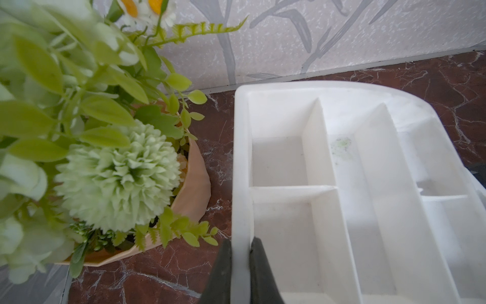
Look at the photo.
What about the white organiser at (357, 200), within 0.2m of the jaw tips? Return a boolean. True
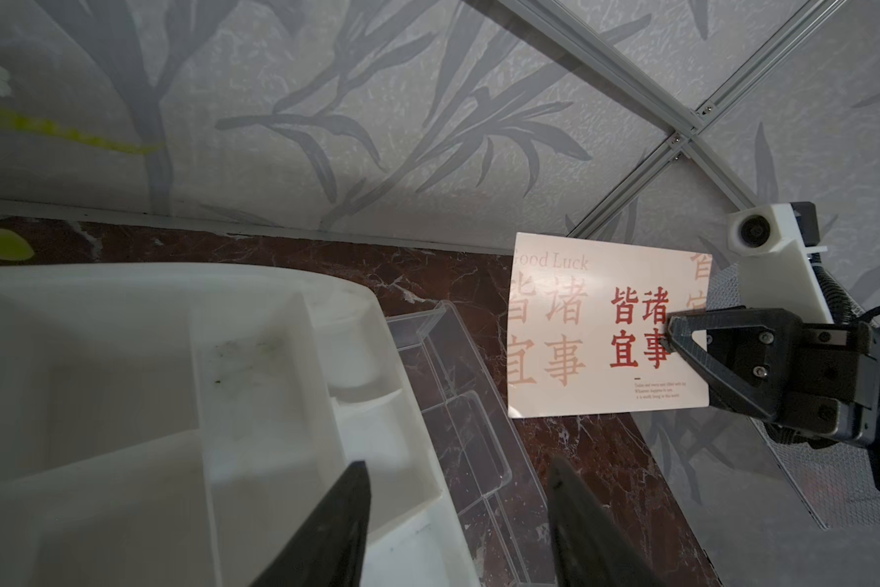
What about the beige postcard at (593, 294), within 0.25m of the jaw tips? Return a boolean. True
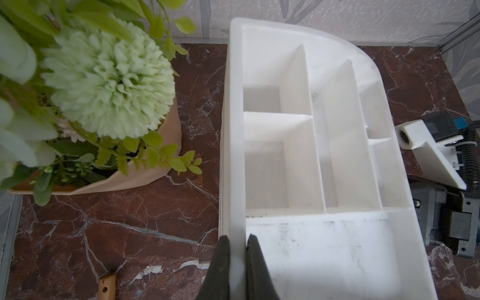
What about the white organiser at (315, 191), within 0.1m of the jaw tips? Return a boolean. True
